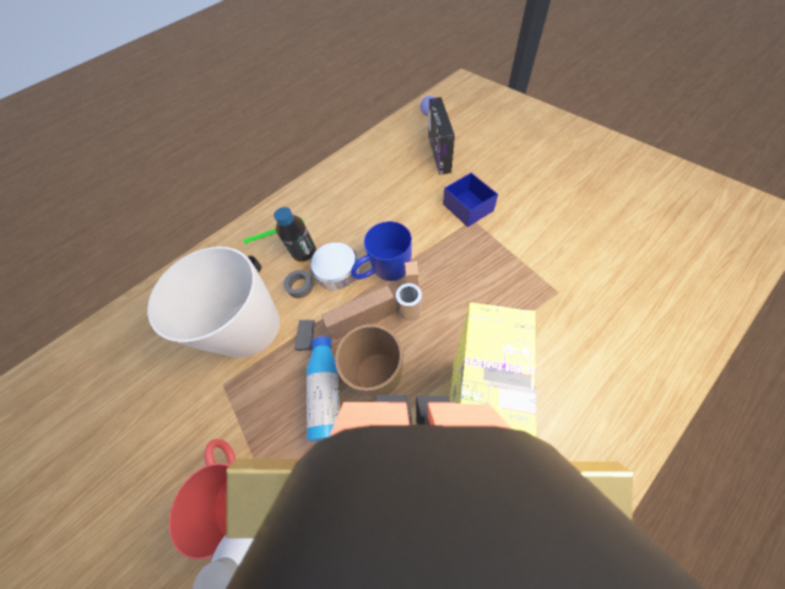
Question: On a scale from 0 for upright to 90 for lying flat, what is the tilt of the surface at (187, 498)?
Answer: approximately 1°

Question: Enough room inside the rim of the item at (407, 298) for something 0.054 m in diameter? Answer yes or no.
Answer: no

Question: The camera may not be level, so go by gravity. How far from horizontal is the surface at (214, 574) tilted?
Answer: approximately 0°

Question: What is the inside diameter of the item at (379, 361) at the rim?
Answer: approximately 0.078 m

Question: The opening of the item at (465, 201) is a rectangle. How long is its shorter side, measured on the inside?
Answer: approximately 0.063 m

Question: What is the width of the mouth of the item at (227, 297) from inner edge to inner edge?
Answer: approximately 0.140 m

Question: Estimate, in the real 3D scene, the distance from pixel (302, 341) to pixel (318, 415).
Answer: approximately 0.132 m

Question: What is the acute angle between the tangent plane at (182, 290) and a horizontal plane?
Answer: approximately 83°

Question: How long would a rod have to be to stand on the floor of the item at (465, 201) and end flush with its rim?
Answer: approximately 0.042 m

